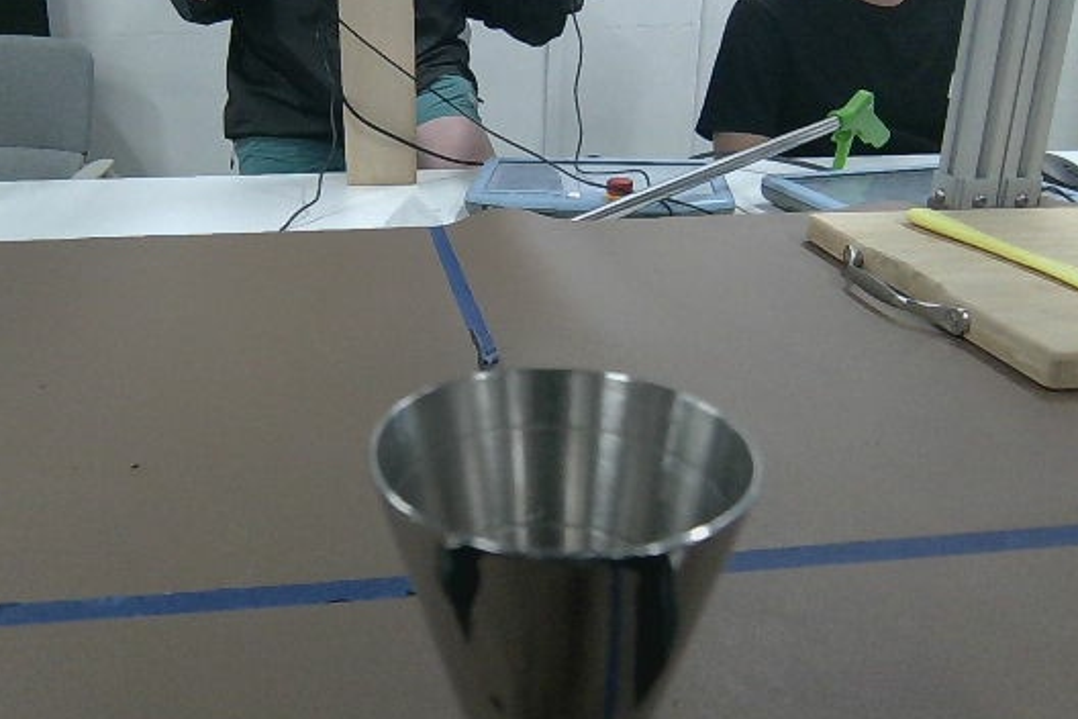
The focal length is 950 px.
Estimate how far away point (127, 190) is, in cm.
124.9
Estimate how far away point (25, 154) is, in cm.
213.4
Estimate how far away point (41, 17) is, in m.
2.212
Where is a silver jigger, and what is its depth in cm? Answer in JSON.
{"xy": [566, 503], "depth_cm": 14.0}
